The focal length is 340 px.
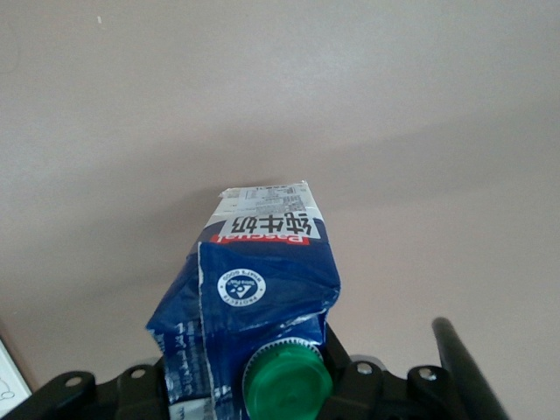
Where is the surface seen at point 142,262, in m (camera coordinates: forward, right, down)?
(0.448, -0.186, 0.068)

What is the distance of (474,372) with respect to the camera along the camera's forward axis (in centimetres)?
9.5

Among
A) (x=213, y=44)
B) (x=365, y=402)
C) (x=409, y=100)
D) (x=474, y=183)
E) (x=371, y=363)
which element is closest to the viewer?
(x=365, y=402)

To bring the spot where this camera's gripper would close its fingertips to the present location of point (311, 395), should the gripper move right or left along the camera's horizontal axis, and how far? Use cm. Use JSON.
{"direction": "right", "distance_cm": 2.1}

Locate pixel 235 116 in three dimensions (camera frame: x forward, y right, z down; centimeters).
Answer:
(39.9, -5.5, -11.2)

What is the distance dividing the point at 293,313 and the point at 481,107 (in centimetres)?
41.2

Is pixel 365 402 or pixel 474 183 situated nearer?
pixel 365 402

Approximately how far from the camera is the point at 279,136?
40.9 centimetres

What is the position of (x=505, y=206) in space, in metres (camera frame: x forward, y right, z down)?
(0.450, 0.300, -0.007)

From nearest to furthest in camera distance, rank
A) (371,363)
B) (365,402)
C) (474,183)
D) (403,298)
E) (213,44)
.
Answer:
(365,402)
(371,363)
(213,44)
(474,183)
(403,298)

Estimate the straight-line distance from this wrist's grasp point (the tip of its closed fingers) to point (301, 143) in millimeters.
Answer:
288

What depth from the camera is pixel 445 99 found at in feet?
1.33

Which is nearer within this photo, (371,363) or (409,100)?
(371,363)

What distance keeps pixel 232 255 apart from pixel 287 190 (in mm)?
151

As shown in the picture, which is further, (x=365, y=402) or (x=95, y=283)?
(x=95, y=283)

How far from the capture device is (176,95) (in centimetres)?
38.9

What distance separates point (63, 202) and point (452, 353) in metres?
0.46

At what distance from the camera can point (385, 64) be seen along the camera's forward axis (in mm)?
390

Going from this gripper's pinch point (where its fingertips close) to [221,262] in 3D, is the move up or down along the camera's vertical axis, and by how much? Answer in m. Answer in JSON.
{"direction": "up", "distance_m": 0.040}

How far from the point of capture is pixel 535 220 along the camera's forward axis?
18.07 inches

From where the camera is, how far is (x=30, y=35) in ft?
1.19

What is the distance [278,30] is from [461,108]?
237mm

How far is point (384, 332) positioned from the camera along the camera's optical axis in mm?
502

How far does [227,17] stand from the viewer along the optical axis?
0.37 metres

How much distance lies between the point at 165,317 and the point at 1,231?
17.54 inches

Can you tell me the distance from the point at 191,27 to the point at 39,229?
313 mm

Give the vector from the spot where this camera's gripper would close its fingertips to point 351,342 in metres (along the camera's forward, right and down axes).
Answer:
(0.340, 0.114, 0.136)
